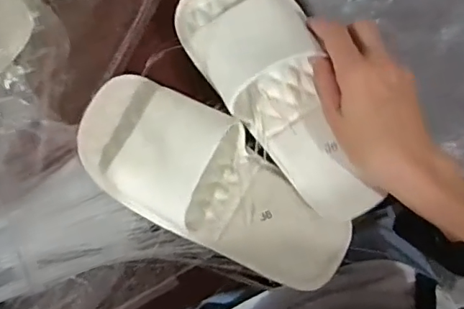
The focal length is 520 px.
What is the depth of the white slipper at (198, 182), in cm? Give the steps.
Opposite edges: (82, 116), (349, 246)
True span across the view ~ 23.6 cm
Span in the image = sqrt((349 - 82)**2 + (246 - 116)**2) = 297 px
Depth = focal length * true span / span in the image = 520 * 23.6 / 297 = 41.3 cm
